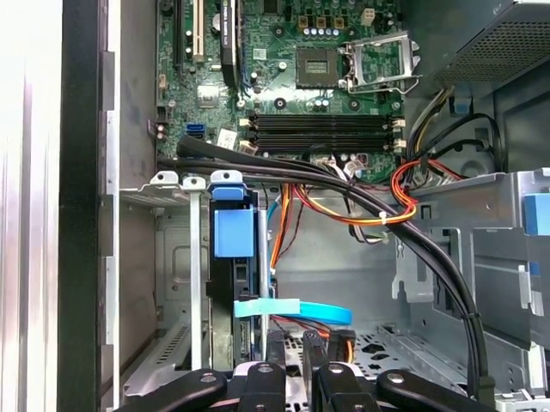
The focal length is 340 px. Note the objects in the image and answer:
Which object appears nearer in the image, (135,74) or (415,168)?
(135,74)

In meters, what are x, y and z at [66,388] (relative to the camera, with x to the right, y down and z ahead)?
(-0.100, 0.086, 0.162)

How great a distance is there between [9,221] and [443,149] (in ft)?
1.455

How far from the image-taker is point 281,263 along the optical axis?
0.344 m

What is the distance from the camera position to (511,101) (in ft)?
1.100

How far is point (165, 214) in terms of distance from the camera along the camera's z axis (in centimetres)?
33.5

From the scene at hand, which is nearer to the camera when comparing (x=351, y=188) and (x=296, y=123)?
(x=351, y=188)

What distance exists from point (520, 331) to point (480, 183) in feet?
0.305

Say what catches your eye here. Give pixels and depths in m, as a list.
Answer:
- disk [233, 257]: 0.191 m

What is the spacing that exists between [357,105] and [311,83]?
1.99 inches

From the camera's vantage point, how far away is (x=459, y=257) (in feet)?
0.827

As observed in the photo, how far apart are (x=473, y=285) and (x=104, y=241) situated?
23.8 cm

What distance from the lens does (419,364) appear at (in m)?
0.253

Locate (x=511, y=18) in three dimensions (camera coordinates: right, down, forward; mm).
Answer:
(157, -127, 223)

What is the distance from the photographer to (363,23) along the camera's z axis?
344mm

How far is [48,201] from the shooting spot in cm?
33.4

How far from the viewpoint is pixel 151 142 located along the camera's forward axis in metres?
0.311

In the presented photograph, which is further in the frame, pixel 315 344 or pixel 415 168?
pixel 415 168
